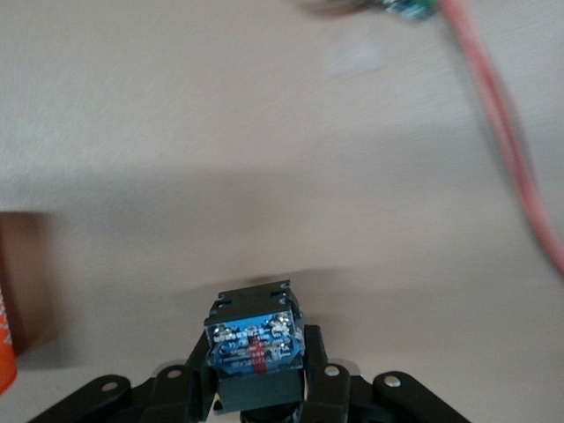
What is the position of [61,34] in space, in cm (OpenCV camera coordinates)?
(-9.4, -7.6, 14.3)

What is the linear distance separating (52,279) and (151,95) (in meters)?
0.100

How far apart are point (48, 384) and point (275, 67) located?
7.58 inches

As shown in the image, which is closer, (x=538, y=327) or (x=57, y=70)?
(x=57, y=70)

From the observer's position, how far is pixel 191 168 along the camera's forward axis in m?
0.154

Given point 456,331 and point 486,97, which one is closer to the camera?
point 486,97

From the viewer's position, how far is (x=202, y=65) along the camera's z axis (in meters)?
0.146

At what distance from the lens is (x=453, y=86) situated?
149mm

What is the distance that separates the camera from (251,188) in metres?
0.156

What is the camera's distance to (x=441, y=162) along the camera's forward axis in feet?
0.511

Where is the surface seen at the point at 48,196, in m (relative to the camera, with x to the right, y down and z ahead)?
(-0.109, -0.008, 0.155)

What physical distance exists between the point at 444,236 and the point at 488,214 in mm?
23

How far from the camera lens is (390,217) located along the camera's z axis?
6.30 inches

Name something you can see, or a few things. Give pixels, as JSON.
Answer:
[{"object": "red wire", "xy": [502, 115]}]

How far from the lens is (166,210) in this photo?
157mm

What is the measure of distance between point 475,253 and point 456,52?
93 millimetres

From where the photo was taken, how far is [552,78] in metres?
0.150
